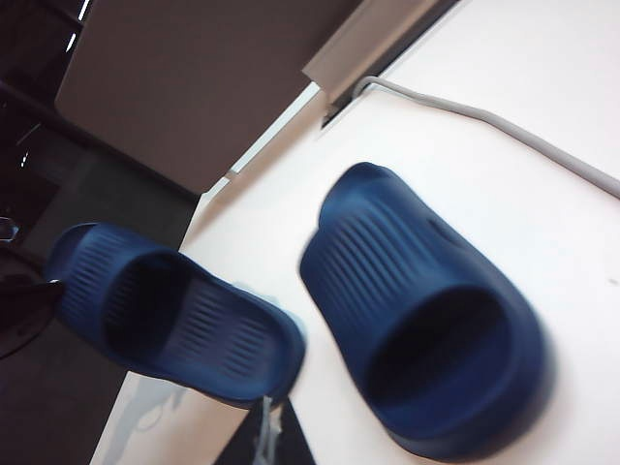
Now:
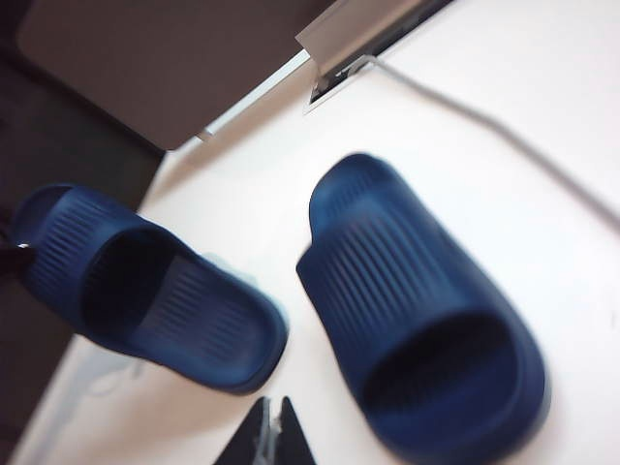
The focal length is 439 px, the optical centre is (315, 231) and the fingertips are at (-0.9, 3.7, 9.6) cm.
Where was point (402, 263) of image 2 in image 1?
[390, 250]
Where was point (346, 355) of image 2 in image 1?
[348, 349]
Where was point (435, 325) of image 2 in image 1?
[425, 305]
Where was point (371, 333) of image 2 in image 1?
[368, 324]
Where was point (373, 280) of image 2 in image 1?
[364, 271]
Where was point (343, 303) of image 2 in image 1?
[340, 298]
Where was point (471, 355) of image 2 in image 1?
[469, 335]
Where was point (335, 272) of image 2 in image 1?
[330, 269]
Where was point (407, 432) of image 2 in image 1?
[413, 420]
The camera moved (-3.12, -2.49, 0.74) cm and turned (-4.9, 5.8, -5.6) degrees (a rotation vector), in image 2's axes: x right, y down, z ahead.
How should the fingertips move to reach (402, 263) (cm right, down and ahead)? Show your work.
In image 1: (390, 250)
Lens distortion: small
Corrected for the turn = (390, 250) rotated by (4.9, -5.8, 5.6) degrees = (345, 217)
Parallax in x = 345 − 402 = -57 px
Pixels from centre = 345 − 315 = 30 px
Depth = (focal length × move right − pixels from centre × move ahead) ÷ parallax = (439 × (-3.12) − 30 × 0.74) ÷ (-57) = (-1369.68 − 22.2) ÷ (-57) = -1391.88 ÷ (-57) = 24.4 cm
Right of the camera = (x − centre x) × depth ÷ focal length = (402 − 315) × 24.4 ÷ 439 = 4.8 cm
Down from the camera = (y − centre y) × depth ÷ focal length = (263 − 231) × 24.4 ÷ 439 = 1.8 cm
Offset = (right, down, depth) − fingertips = (4.8, 1.8, 24.4) − (-0.9, 3.7, 9.6) = (5.7, -1.9, 14.8) cm
Would the fingertips close on that exact spot? no
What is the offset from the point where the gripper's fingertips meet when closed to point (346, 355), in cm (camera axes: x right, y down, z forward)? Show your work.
In image 1: (348, 349)
Lens distortion: small
Corrected for the turn = (348, 349) rotated by (4.9, -5.8, 5.6) degrees = (294, 310)
Parallax in x = 294 − 346 = -52 px
Pixels from centre = 294 − 315 = -21 px
Depth = (focal length × move right − pixels from centre × move ahead) ÷ parallax = (439 × (-3.12) − (-21) × 0.74) ÷ (-52) = (-1369.68 − (-15.54)) ÷ (-52) = -1354.14 ÷ (-52) = 26.0 cm
Right of the camera = (x − centre x) × depth ÷ focal length = (346 − 315) × 26.0 ÷ 439 = 1.8 cm
Down from the camera = (y − centre y) × depth ÷ focal length = (355 − 231) × 26.0 ÷ 439 = 7.3 cm
Offset = (right, down, depth) − fingertips = (1.8, 7.3, 26.0) − (-0.9, 3.7, 9.6) = (2.7, 3.6, 16.4) cm
Would the fingertips close on that exact spot? no
